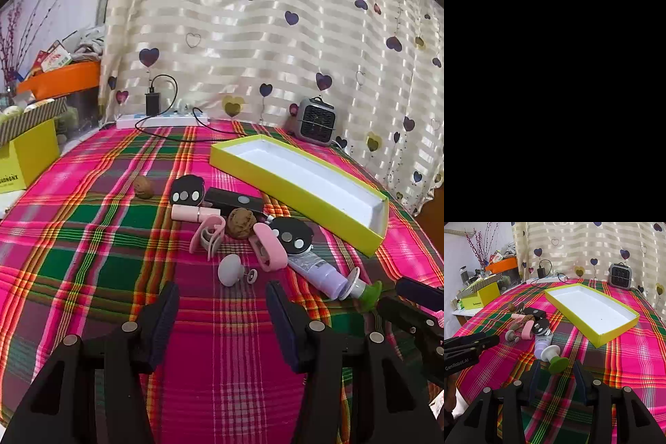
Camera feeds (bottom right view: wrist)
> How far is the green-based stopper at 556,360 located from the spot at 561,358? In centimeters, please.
0.7 centimeters
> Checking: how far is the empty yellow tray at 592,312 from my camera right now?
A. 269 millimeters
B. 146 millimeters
A.
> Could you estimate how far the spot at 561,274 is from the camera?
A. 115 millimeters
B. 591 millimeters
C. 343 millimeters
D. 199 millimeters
B.
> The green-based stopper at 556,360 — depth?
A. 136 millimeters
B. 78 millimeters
A.
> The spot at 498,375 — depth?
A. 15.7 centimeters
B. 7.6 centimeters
A.
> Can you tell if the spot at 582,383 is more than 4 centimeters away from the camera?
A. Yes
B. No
A.
